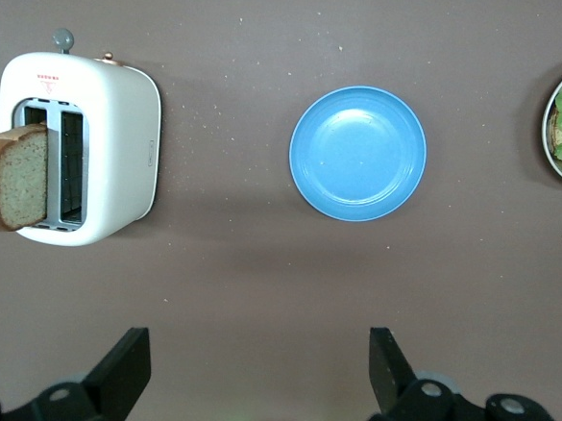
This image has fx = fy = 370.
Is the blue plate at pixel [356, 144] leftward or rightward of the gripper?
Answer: The blue plate at pixel [356, 144]? right.
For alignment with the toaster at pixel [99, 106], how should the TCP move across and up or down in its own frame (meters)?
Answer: Go 0.195m to the left and 0.138m up.
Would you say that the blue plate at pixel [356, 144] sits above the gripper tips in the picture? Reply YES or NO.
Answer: YES.
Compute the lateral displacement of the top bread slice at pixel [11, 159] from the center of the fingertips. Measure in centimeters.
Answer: My estimate is 26.4cm to the left.
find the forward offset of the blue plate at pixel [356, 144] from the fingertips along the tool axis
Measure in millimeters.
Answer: Close to 403mm.
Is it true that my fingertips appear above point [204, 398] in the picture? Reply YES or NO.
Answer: YES.
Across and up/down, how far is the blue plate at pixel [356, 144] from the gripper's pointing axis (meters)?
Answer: You'd move 0.117m to the right and 0.102m up.
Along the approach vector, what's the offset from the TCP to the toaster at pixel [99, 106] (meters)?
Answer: 0.257m or so.
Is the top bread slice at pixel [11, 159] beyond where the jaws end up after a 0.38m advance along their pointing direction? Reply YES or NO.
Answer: NO
